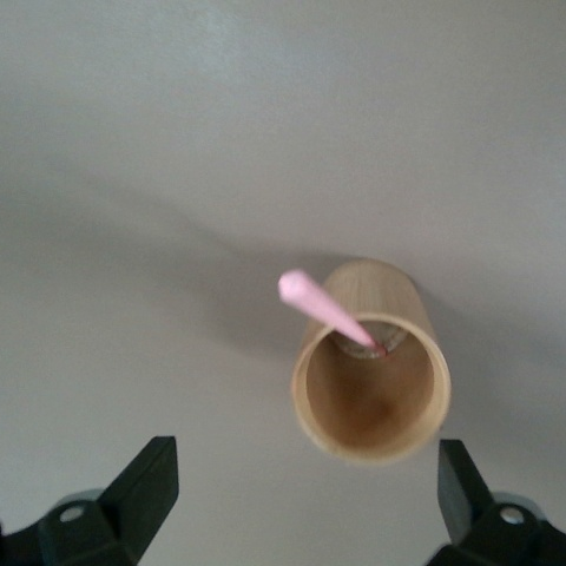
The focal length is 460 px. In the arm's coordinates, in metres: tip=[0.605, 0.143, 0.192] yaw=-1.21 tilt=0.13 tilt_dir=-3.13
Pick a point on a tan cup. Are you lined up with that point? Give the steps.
Tan cup: pixel (369, 409)
Spot straight below the gripper: (336, 303)
Offset right in the image ~ 0.023 m
Offset up in the image ~ -0.043 m
Image right, in the arm's axes = (cos(yaw), sin(yaw)) = (cos(-1.21), sin(-1.21)) = (0.353, -0.936)
Image up, in the arm's axes = (-sin(yaw), cos(yaw)) = (0.936, 0.353)
Move = offset right * image right + offset up * image up = 0.023 * (0.353, -0.936) + (-0.043) * (0.936, 0.353) = (-0.032, -0.037) m
Target = tip + move = (0.605, 0.143) + (-0.032, -0.037) = (0.573, 0.106) m
Length of the move = sqrt((-0.032)**2 + (-0.037)**2) = 0.049 m
Lined up (within 0.02 m)? 0.049 >= 0.02, so no
